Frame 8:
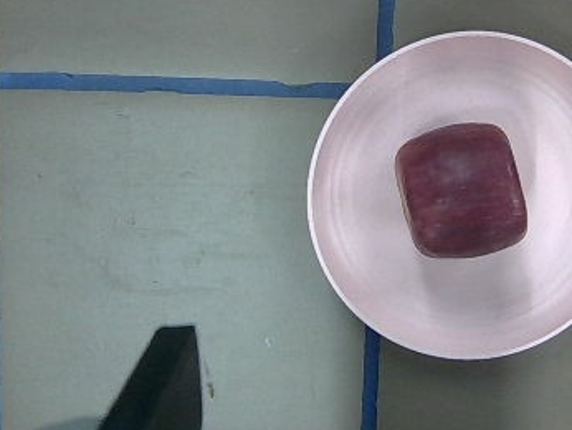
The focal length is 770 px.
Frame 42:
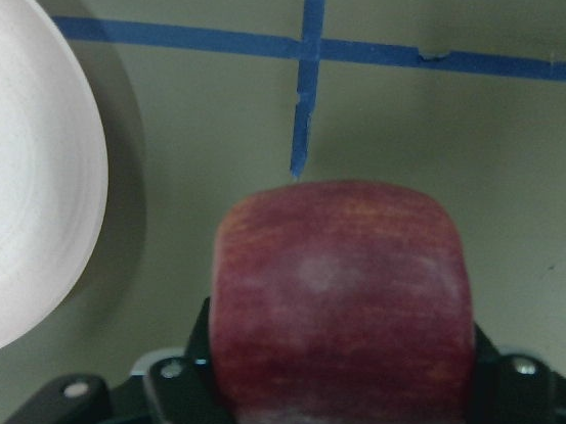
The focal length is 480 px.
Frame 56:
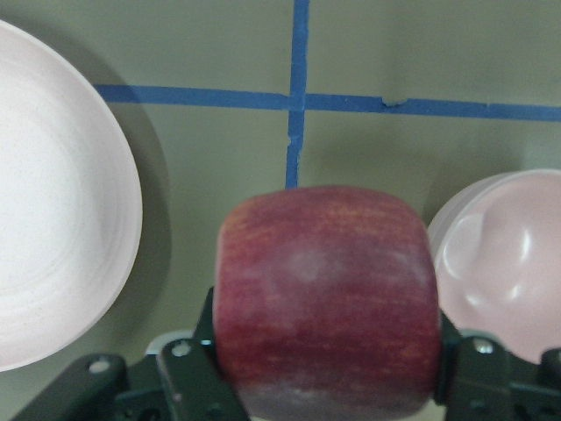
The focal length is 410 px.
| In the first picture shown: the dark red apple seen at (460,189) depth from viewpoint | 39 centimeters. |
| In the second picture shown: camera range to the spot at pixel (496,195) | 26 centimeters. |
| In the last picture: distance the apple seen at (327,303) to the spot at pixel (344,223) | 3 centimeters. |
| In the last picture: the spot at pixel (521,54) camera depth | 26 centimeters. |
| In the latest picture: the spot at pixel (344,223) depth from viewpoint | 13 centimeters. |
